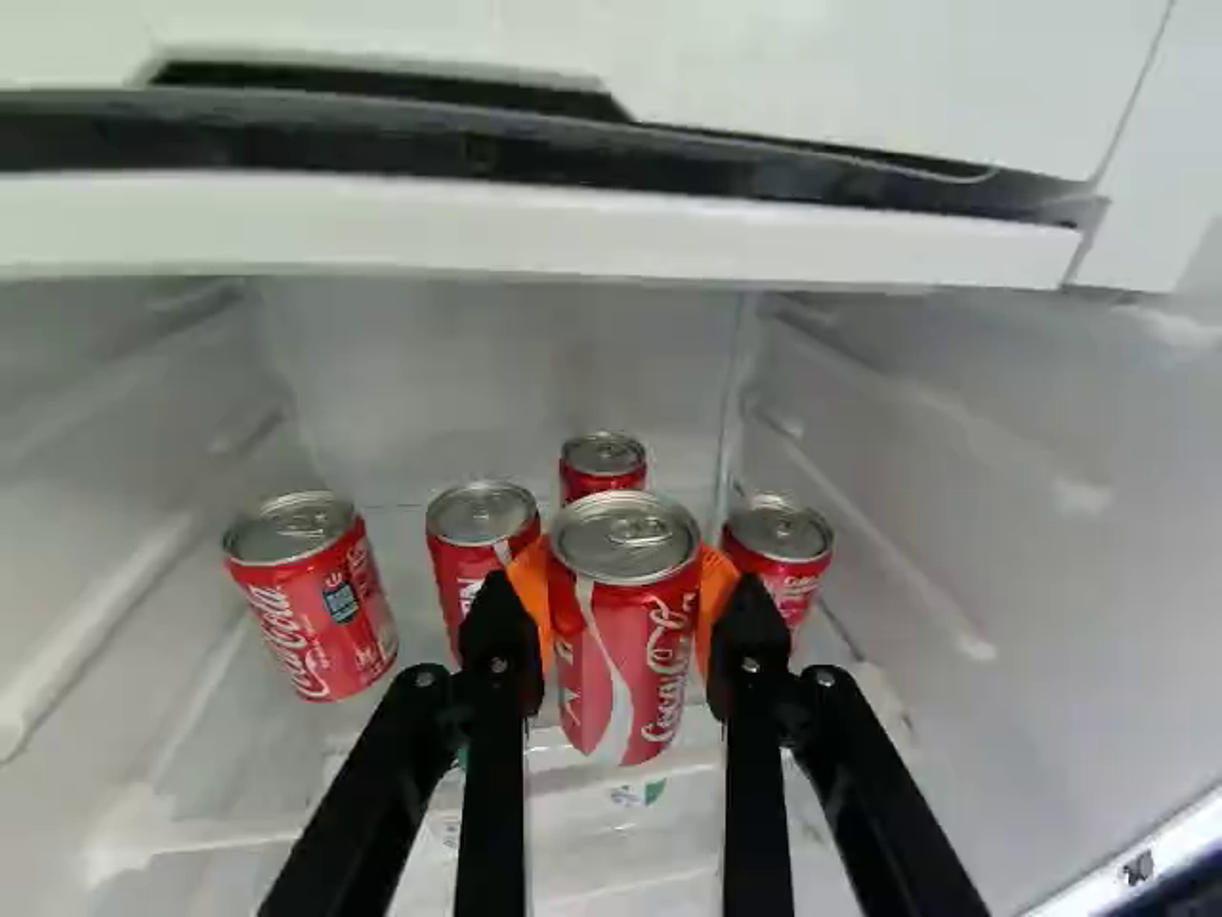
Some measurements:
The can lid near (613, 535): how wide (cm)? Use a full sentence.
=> The width across the can lid near (613, 535) works out to 5.2 centimetres.
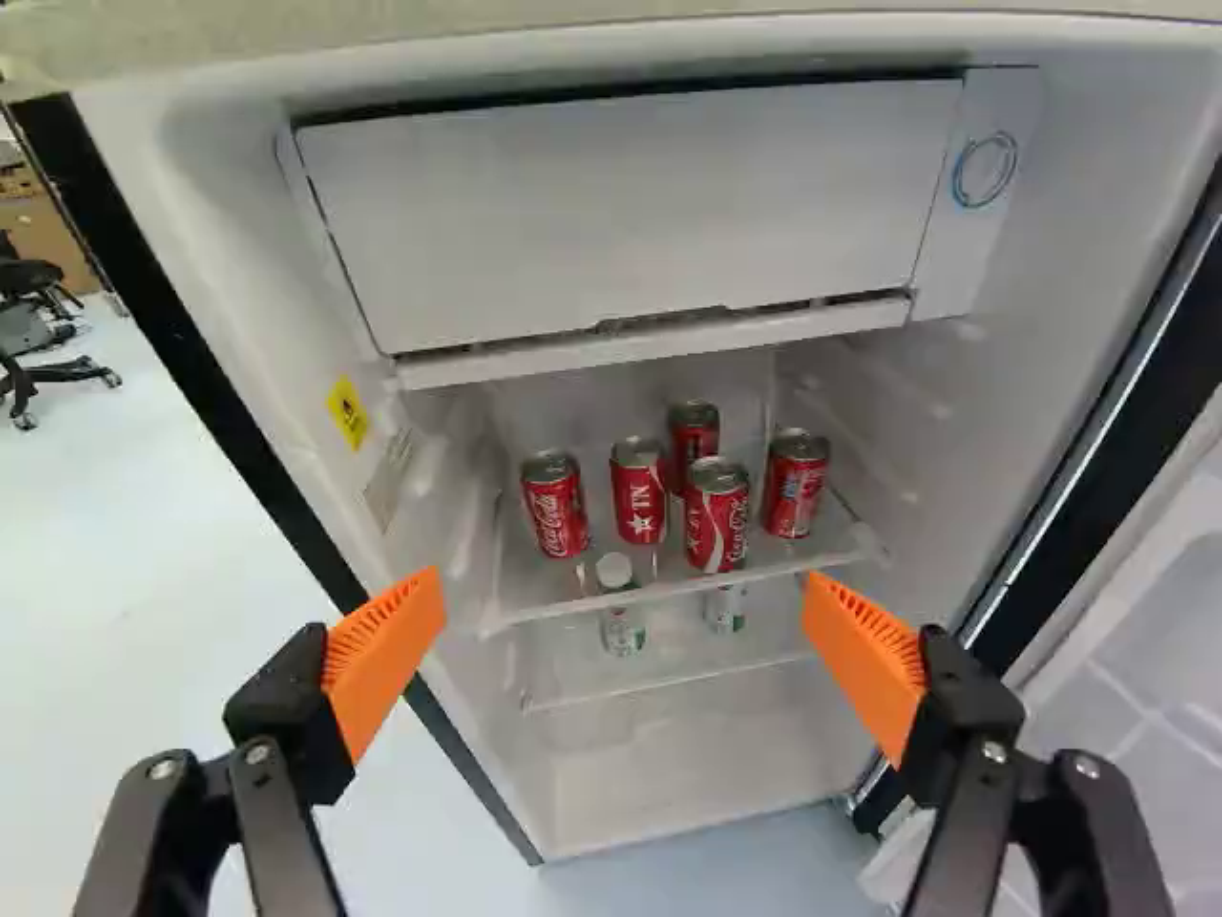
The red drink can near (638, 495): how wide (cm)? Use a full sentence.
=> The width across the red drink can near (638, 495) works out to 4.7 centimetres.
